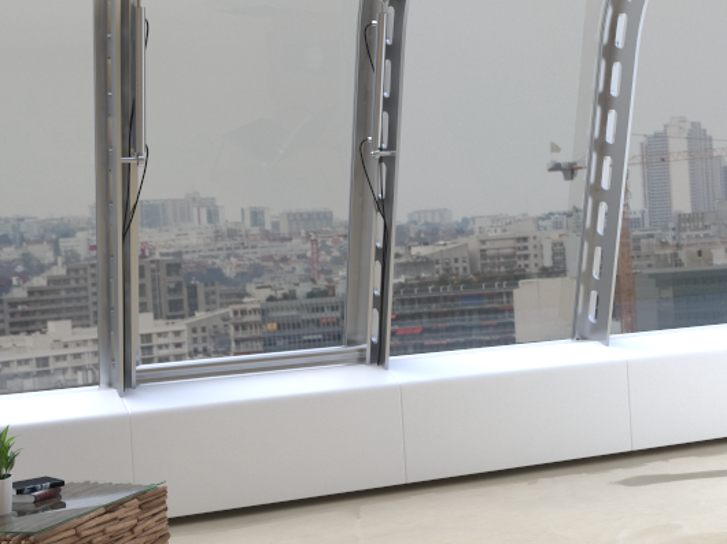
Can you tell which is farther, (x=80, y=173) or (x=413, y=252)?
(x=413, y=252)

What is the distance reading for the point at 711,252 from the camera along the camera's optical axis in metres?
8.23

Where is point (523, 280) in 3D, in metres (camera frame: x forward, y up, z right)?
(7.74, -0.05, 1.02)

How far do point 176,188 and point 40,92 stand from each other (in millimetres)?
881

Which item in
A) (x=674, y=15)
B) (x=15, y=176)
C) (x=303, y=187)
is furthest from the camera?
(x=674, y=15)

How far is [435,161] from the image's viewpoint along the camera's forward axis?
23.9 ft

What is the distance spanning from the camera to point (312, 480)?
682 cm

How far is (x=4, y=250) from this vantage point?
6529 mm

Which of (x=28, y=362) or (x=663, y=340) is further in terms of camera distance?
(x=663, y=340)

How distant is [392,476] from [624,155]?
2.41 meters

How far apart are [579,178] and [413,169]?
1.16 m

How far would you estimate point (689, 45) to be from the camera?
7.71 m

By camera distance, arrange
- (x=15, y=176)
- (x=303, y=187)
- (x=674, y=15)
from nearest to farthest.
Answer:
(x=15, y=176) → (x=303, y=187) → (x=674, y=15)

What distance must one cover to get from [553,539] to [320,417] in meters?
1.67

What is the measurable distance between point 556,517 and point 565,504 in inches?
11.1

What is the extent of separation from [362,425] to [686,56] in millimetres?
3174

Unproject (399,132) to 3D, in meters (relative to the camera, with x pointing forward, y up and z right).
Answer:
(6.80, 0.78, 0.21)

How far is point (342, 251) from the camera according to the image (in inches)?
285

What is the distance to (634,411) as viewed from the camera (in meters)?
7.57

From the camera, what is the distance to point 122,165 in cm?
658

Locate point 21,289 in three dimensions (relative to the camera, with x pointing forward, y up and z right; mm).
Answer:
(6615, -94, -1824)

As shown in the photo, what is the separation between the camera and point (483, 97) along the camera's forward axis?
7284mm

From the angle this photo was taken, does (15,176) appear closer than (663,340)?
Yes
